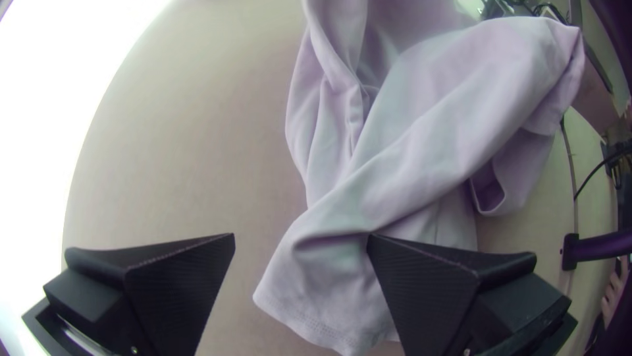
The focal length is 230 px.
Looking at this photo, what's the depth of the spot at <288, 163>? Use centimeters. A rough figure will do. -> 18
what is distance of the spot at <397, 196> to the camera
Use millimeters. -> 102
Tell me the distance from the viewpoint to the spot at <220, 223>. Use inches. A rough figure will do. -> 7
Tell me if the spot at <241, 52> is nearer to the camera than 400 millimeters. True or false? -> True.
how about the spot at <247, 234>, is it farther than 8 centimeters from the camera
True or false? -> True.
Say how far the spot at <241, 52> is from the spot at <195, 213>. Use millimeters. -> 186
